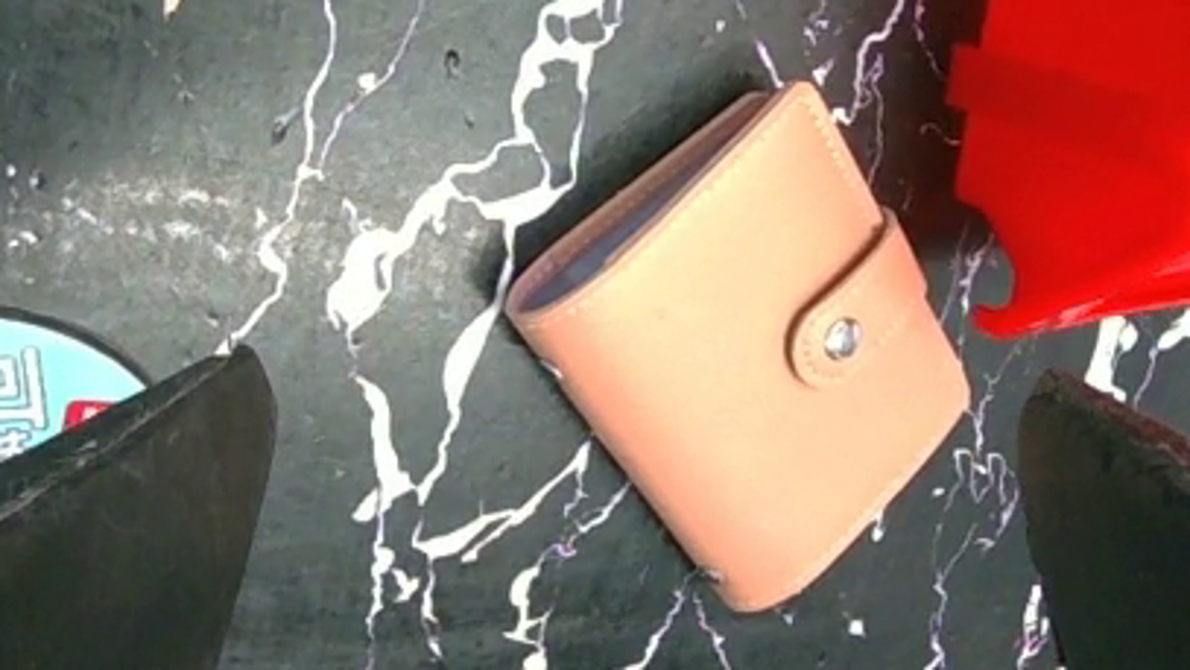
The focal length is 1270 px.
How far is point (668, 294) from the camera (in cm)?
25.1
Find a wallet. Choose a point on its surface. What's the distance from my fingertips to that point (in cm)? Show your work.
Where the fingertips would meet: at (632, 374), depth: about 14.9 cm
Wallet: at (723, 314), depth: about 26.0 cm
Forward = object depth - fingertip depth = 26.0 - 14.9 = 11.1 cm
Right of the fingertips: about 1.7 cm
Down from the fingertips: about 0.1 cm
Straight-line distance = sqrt(forward^2 + right^2 + down^2) = sqrt(11.1^2 + 1.7^2 + 0.1^2) = 11.2 cm
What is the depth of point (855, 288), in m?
0.27
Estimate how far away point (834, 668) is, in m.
0.34
